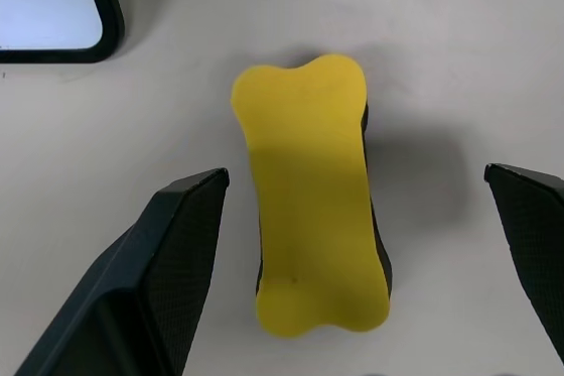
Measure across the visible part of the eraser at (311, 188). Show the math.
True size ≈ 6.6 cm
Edges: (297, 68), (328, 325)
Size in pixels = √((328 - 297)² + (325 - 68)²) = 259 px
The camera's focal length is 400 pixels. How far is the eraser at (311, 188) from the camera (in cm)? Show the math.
Depth = focal length · true size / size in pixels = 400 · 6.6 / 259 = 10.2 cm
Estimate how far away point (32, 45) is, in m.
0.119
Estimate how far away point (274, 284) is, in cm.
10.2
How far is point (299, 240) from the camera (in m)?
0.102
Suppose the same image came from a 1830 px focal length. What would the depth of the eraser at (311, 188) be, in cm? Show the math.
Depth = focal length · true size / size in pixels = 1830 · 6.6 / 259 = 46.6 cm
